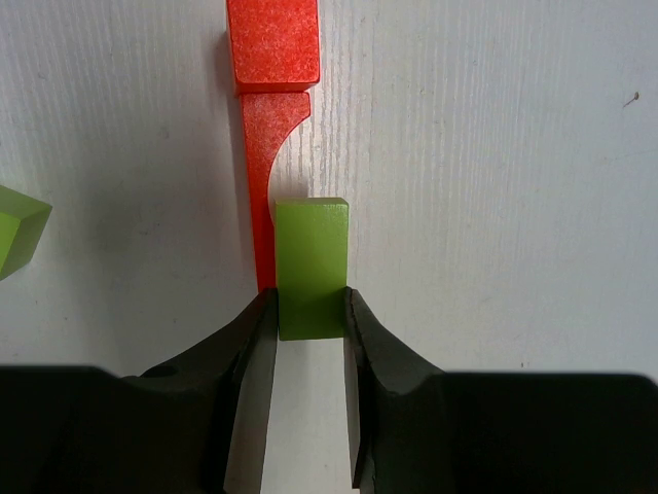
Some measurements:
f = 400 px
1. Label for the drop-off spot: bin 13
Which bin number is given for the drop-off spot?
The drop-off spot is bin 13.
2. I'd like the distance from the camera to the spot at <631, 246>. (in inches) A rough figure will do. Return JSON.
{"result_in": 9}
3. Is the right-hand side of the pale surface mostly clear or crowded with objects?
The right-hand side of the surface is mostly clear.
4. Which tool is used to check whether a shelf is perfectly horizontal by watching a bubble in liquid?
A spirit level is used to check that a shelf is horizontal.
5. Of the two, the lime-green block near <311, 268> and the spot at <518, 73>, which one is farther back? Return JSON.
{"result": "spot at <518, 73>"}
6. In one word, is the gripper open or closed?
Closed
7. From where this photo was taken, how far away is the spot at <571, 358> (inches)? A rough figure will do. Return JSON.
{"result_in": 9}
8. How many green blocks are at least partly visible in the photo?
Two green blocks
